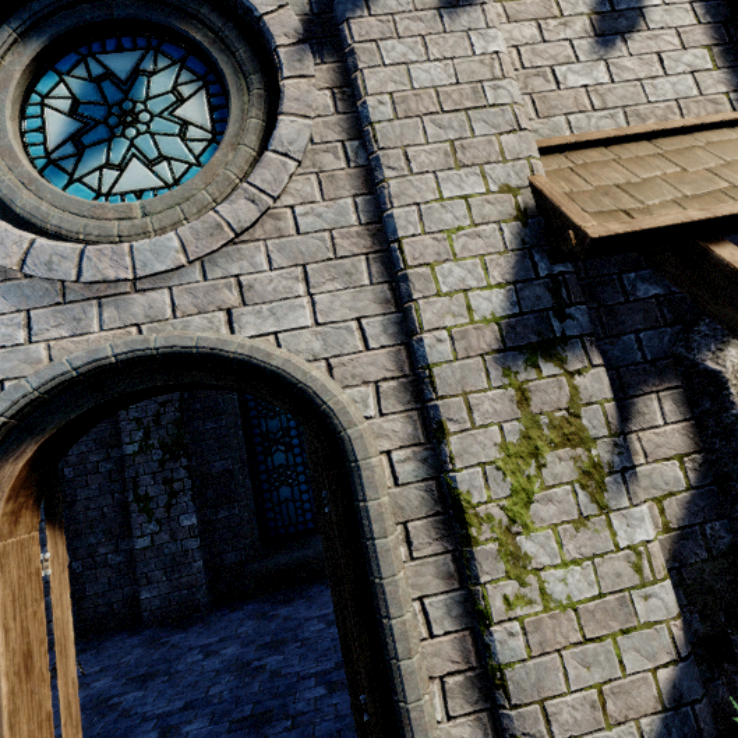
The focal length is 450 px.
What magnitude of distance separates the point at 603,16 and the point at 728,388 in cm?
272

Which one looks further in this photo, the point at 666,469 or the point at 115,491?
the point at 115,491

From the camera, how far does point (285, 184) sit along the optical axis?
101 inches

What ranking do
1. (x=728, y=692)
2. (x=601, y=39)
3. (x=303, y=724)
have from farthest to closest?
(x=303, y=724) > (x=601, y=39) > (x=728, y=692)

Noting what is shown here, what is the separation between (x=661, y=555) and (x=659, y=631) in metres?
0.35

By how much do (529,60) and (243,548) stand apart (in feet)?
24.6

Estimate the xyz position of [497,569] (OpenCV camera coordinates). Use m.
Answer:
(0.63, 0.99, 2.27)

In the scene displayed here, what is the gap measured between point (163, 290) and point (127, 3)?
2.09 meters

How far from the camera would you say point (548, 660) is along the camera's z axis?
222 cm

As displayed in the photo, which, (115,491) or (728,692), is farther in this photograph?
(115,491)

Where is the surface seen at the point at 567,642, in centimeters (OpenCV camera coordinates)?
(96, 133, 225)

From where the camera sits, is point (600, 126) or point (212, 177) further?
point (600, 126)

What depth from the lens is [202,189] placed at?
2697mm

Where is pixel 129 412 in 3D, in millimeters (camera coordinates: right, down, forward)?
(-4015, 710, 7362)

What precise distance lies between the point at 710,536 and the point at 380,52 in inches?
136

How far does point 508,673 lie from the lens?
220 centimetres

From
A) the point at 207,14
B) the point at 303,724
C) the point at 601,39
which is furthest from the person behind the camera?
the point at 303,724

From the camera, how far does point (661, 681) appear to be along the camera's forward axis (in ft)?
7.42

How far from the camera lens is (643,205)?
8.13ft

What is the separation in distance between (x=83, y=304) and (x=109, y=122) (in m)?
1.35

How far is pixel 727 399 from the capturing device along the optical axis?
8.65 feet

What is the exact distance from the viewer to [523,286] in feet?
8.32

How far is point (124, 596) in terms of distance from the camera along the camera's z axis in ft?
23.6
